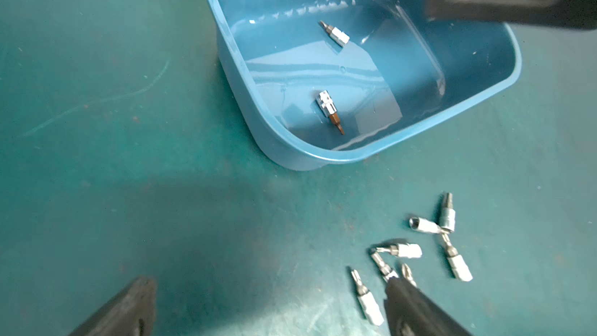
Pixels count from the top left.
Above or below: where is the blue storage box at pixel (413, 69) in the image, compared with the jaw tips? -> The blue storage box at pixel (413, 69) appears above the jaw tips in the image.
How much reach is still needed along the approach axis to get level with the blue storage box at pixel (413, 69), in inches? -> The blue storage box: 7.9 inches.
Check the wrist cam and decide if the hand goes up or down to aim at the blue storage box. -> Shift up, then it points at the blue storage box.
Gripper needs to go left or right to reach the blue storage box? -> Going by the photo, right.
